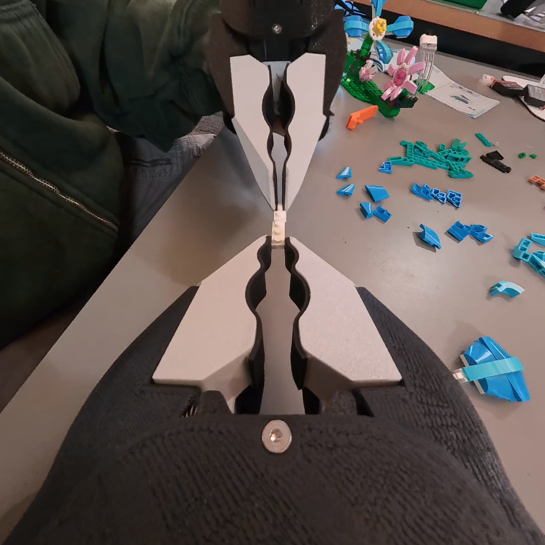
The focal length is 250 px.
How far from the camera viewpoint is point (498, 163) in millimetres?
328

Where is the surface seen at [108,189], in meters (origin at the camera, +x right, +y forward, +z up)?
(-0.177, 0.276, 0.092)

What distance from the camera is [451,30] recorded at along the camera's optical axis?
1.918 feet

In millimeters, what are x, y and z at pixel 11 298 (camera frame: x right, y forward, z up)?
(-205, 206, -20)

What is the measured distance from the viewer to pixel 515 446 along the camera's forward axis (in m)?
0.152

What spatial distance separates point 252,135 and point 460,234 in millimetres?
223

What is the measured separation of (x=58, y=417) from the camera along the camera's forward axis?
0.136 metres

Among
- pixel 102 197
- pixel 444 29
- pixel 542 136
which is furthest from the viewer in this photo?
pixel 444 29

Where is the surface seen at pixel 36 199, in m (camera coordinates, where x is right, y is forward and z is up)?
(-0.191, 0.208, 0.060)

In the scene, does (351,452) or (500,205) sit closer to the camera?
(351,452)

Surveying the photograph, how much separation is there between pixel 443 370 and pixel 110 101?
0.361 meters

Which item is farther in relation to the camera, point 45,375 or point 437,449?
point 45,375

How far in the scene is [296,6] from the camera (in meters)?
0.154

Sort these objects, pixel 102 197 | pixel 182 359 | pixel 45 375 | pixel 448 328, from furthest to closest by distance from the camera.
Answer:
pixel 102 197 > pixel 448 328 > pixel 45 375 > pixel 182 359

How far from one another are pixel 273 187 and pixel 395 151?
0.249 metres

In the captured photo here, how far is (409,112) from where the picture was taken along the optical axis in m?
0.390

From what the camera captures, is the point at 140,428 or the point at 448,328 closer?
the point at 140,428

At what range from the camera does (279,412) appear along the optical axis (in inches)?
5.84

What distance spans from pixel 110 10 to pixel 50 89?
0.099 metres

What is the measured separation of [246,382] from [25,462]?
132 millimetres

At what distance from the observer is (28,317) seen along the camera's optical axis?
0.753ft

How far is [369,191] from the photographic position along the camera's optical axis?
26.0 centimetres

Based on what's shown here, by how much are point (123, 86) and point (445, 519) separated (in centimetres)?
36.2
